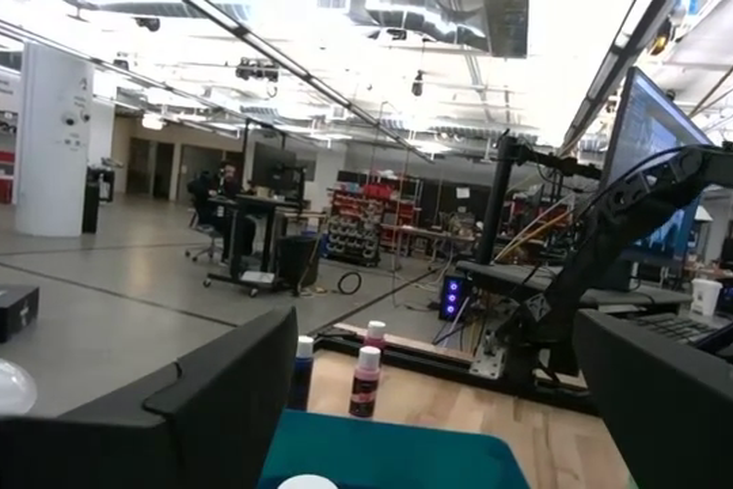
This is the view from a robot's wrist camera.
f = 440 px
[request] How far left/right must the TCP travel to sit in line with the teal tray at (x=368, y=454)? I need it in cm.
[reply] Left by 3.9 centimetres.
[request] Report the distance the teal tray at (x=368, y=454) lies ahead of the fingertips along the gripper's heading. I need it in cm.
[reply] Approximately 22.6 centimetres.
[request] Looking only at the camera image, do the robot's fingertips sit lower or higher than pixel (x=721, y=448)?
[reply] Higher.
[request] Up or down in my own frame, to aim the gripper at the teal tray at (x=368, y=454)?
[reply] Down.
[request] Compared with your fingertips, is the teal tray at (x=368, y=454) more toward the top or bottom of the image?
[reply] Bottom.
